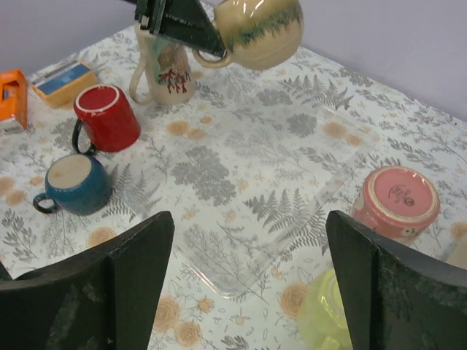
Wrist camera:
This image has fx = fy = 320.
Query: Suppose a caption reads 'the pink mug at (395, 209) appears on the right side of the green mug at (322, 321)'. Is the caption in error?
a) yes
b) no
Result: b) no
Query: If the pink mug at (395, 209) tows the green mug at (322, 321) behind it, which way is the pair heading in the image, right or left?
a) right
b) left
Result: a) right
